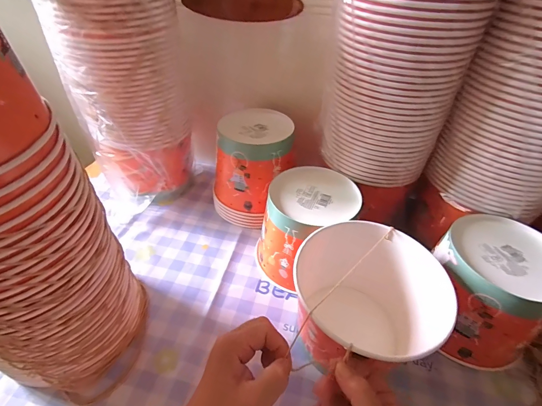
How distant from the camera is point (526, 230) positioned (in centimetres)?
37.8

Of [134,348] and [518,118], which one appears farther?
[134,348]

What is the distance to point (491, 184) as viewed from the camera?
37.5 cm

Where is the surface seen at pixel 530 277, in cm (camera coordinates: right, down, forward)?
(29.1, 8.4, 33.7)

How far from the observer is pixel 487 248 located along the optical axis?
36.8cm

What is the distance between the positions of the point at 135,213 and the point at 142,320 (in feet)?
0.724

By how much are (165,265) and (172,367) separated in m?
0.161

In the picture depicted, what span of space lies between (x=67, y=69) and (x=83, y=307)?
1.044ft

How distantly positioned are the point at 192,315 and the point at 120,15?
404 mm

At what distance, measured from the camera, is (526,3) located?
0.282 m

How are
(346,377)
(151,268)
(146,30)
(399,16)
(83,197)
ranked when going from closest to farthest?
1. (346,377)
2. (83,197)
3. (399,16)
4. (146,30)
5. (151,268)

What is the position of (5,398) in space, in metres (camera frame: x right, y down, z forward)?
(-0.301, 0.222, 0.340)

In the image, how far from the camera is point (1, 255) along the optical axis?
0.224 meters

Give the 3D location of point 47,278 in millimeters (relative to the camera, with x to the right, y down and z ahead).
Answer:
(-195, 66, 261)

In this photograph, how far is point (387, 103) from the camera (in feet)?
1.214

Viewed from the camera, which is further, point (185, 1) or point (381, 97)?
point (185, 1)

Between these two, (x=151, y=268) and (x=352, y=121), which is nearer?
(x=352, y=121)

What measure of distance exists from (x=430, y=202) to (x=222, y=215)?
14.15 inches

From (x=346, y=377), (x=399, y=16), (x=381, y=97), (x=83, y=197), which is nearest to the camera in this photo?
(x=346, y=377)

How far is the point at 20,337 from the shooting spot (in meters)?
0.278

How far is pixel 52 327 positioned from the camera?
291 mm

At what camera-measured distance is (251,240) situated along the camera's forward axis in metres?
0.534

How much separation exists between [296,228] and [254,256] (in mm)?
141
